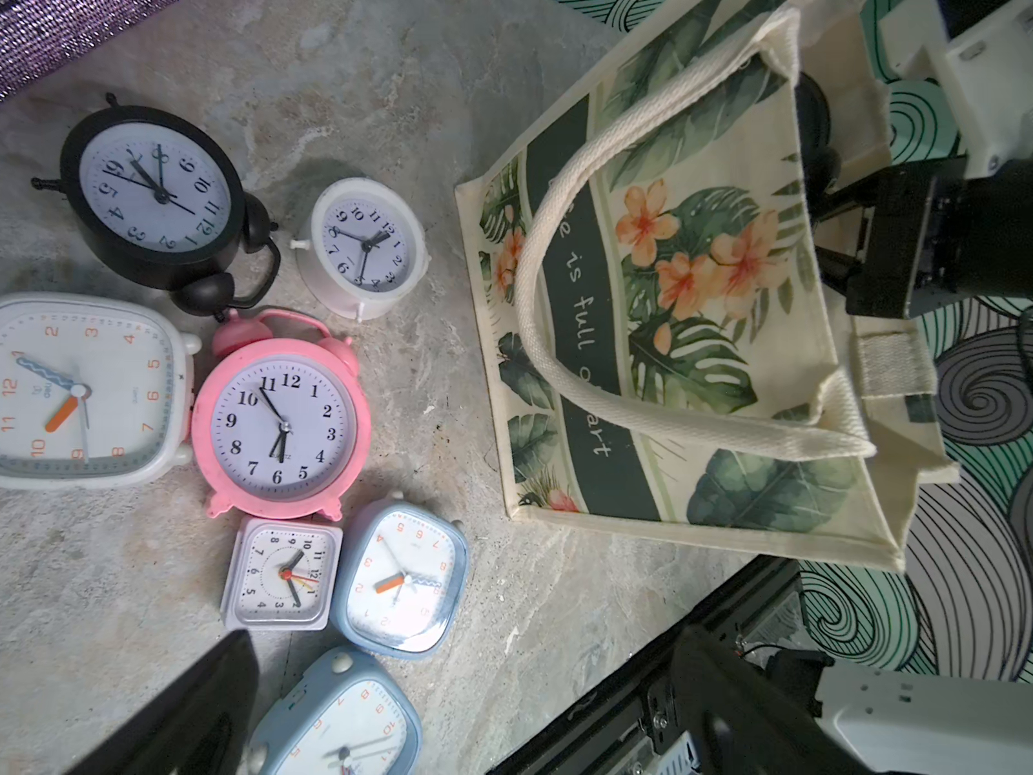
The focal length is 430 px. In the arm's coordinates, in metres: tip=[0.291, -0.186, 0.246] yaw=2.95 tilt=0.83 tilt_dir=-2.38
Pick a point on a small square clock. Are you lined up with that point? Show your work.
Small square clock: pixel (281, 573)
Spot straight below the gripper: (284, 533)
Error right in the picture ≈ 0.000 m
Error up in the picture ≈ -0.022 m
Picture right, in the arm's axes = (cos(yaw), sin(yaw)) = (cos(2.95), sin(2.95)) = (-0.982, 0.190)
Picture up, in the arm's axes = (-sin(yaw), cos(yaw)) = (-0.190, -0.982)
Move = error right · picture right + error up · picture up = 0.000 · (-0.982, 0.190) + (-0.022) · (-0.190, -0.982) = (0.004, 0.022) m
Target = tip + move = (0.291, -0.186) + (0.004, 0.022) = (0.295, -0.164) m
Length of the move = √(0.004² + 0.022²) = 0.022 m
Lined up (within 0.02 m)? 0.022 ≥ 0.02, so no
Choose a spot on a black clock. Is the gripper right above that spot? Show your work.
Black clock: pixel (157, 194)
Spot straight below the gripper: (284, 533)
Error right in the picture ≈ -0.084 m
Error up in the picture ≈ 0.186 m
Picture right, in the arm's axes = (cos(yaw), sin(yaw)) = (cos(2.95), sin(2.95)) = (-0.982, 0.190)
Picture up, in the arm's axes = (-sin(yaw), cos(yaw)) = (-0.190, -0.982)
Move = error right · picture right + error up · picture up = -0.084 · (-0.982, 0.190) + 0.186 · (-0.190, -0.982) = (0.047, -0.199) m
Target = tip + move = (0.291, -0.186) + (0.047, -0.199) = (0.338, -0.385) m
Length of the move = √(0.047² + (-0.199)²) = 0.204 m
Lined up (within 0.02 m)? 0.204 ≥ 0.02, so no
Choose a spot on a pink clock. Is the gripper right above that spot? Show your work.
Pink clock: pixel (281, 423)
Spot straight below the gripper: (284, 533)
Error right in the picture ≈ -0.007 m
Error up in the picture ≈ 0.065 m
Picture right, in the arm's axes = (cos(yaw), sin(yaw)) = (cos(2.95), sin(2.95)) = (-0.982, 0.190)
Picture up, in the arm's axes = (-sin(yaw), cos(yaw)) = (-0.190, -0.982)
Move = error right · picture right + error up · picture up = -0.007 · (-0.982, 0.190) + 0.065 · (-0.190, -0.982) = (-0.005, -0.065) m
Target = tip + move = (0.291, -0.186) + (-0.005, -0.065) = (0.286, -0.251) m
Length of the move = √((-0.005)² + (-0.065)²) = 0.065 m
Lined up (within 0.02 m)? 0.065 ≥ 0.02, so no
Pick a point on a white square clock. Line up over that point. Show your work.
White square clock: pixel (63, 389)
Spot straight below the gripper: (284, 533)
Error right in the picture ≈ -0.112 m
Error up in the picture ≈ 0.075 m
Picture right, in the arm's axes = (cos(yaw), sin(yaw)) = (cos(2.95), sin(2.95)) = (-0.982, 0.190)
Picture up, in the arm's axes = (-sin(yaw), cos(yaw)) = (-0.190, -0.982)
Move = error right · picture right + error up · picture up = -0.112 · (-0.982, 0.190) + 0.075 · (-0.190, -0.982) = (0.096, -0.095) m
Target = tip + move = (0.291, -0.186) + (0.096, -0.095) = (0.387, -0.281) m
Length of the move = √(0.096² + (-0.095)²) = 0.135 m
Lined up before the move (within 0.02 m)? 0.135 ≥ 0.02, so no
